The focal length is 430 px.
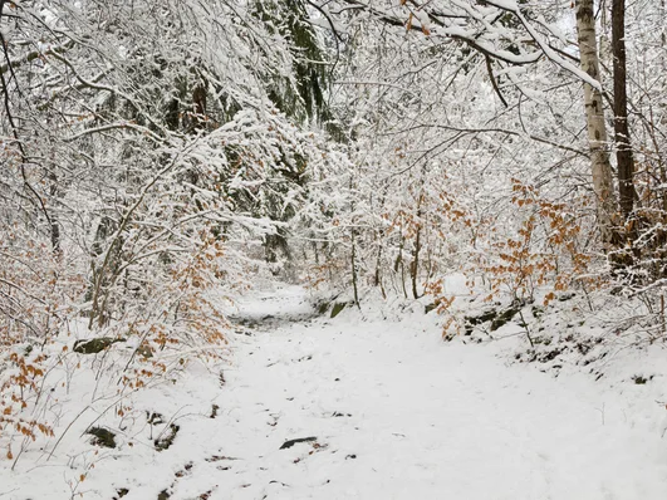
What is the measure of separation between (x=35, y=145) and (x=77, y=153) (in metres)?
0.40

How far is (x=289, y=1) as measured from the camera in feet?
16.6

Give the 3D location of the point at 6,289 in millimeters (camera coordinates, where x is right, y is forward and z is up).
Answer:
(-4157, 5622, -504)

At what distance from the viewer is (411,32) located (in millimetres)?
3475

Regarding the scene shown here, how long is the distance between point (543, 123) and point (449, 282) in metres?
4.09

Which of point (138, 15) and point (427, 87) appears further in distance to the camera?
point (427, 87)

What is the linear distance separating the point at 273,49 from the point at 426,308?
266 inches

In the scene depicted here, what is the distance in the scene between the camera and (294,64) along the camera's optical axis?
5514 mm

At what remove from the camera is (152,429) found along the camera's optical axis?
4.35 metres

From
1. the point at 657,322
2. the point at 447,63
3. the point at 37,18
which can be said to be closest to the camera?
the point at 37,18

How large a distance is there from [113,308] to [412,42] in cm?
620

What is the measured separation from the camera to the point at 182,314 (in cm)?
657

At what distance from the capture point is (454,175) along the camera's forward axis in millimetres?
9258

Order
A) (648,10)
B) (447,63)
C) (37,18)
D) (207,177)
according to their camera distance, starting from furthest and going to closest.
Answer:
(648,10), (207,177), (447,63), (37,18)

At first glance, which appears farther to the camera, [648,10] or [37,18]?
[648,10]

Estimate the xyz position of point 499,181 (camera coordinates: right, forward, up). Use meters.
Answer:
(3.11, 8.04, 1.28)

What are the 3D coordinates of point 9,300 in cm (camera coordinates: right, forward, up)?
(-280, 381, -44)

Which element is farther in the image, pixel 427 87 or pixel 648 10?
pixel 648 10

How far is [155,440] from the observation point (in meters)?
4.21

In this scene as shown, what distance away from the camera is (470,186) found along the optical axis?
9.18 m

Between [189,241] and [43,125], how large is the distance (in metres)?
2.16

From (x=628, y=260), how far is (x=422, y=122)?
2987 millimetres

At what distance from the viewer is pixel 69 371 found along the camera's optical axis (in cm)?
482
